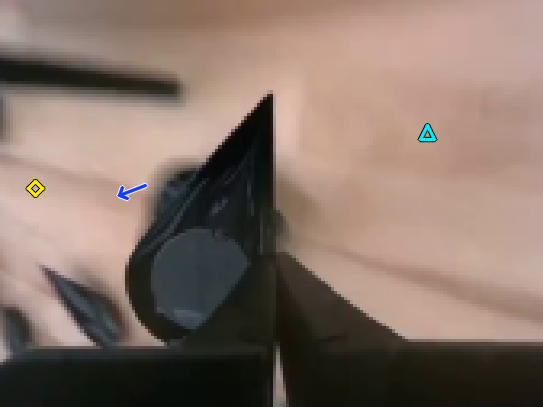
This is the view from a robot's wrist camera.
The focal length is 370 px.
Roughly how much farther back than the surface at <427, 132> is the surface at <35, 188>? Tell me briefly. 0.161m.
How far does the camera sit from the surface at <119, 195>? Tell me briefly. It's about 0.283m away.
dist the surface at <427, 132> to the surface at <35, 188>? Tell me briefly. I get 0.343m.
